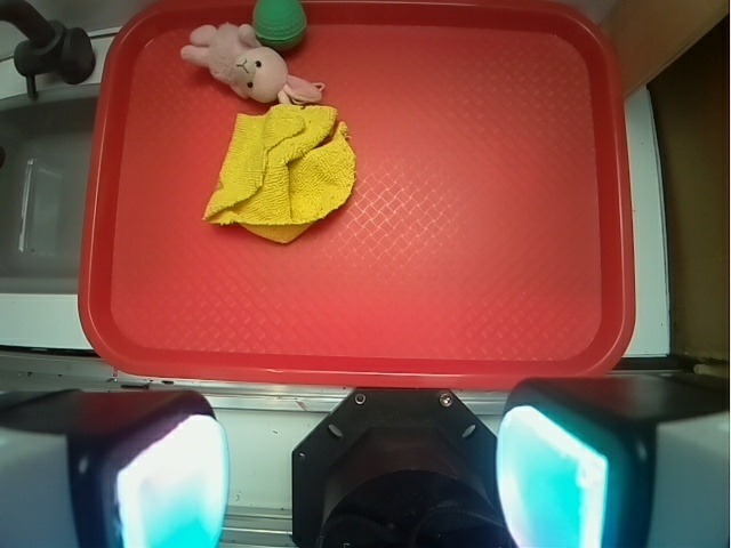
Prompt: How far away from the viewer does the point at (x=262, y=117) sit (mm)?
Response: The point at (x=262, y=117) sits about 268 millimeters away.

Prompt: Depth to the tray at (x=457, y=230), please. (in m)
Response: 0.271 meters.

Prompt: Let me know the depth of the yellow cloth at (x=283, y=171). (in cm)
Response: Somewhere near 25.9 centimeters.

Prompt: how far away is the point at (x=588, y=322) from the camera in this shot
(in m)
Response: The depth is 0.264 meters.

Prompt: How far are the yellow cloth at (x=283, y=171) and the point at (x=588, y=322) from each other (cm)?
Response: My estimate is 24.2 centimeters.

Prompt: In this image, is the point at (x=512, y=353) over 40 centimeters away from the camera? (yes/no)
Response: no

